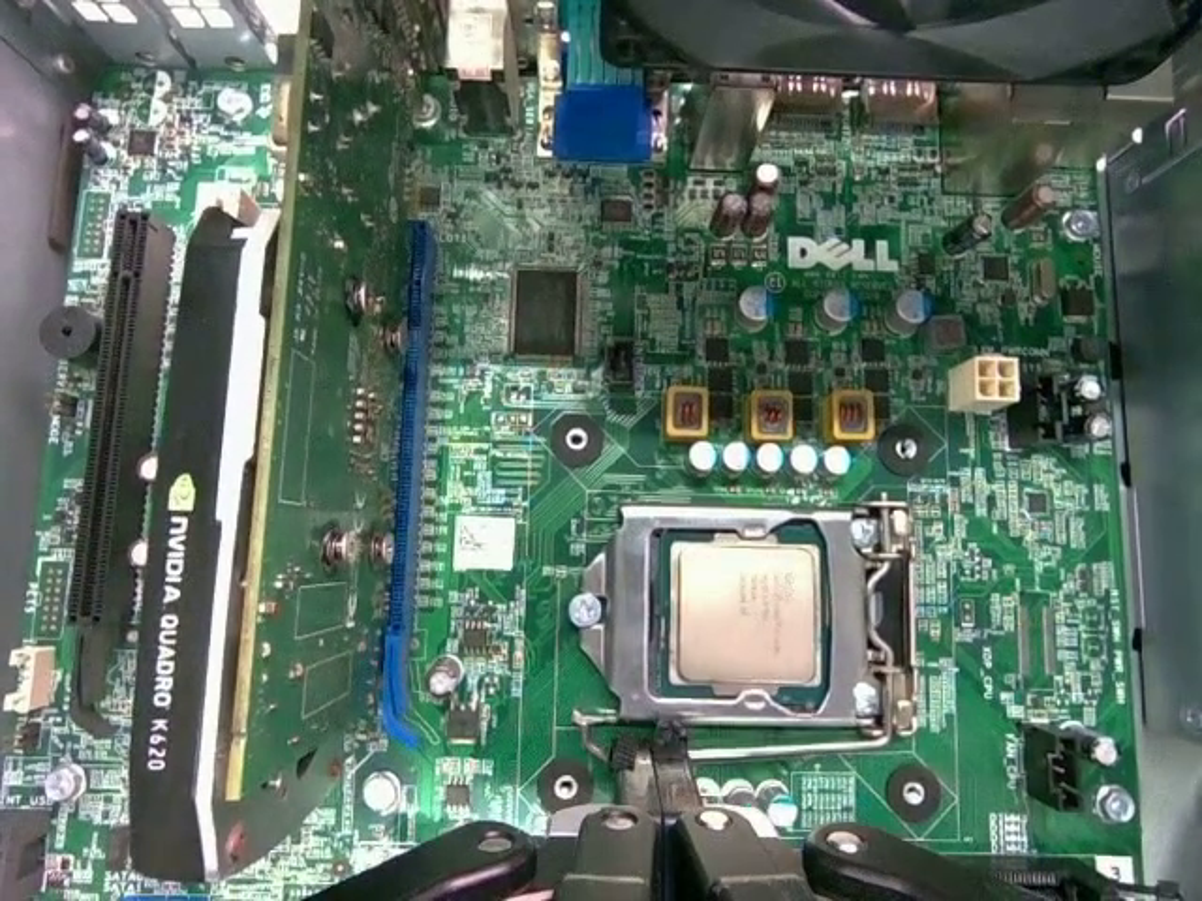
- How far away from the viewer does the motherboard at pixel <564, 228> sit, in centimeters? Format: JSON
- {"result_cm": 17.6}
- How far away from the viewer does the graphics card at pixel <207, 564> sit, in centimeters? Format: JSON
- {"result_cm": 9.4}
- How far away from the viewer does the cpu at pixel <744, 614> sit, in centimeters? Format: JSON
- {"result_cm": 15.9}
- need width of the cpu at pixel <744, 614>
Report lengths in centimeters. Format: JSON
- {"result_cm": 3.2}
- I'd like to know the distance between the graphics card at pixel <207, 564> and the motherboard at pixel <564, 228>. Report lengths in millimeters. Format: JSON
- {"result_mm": 114}
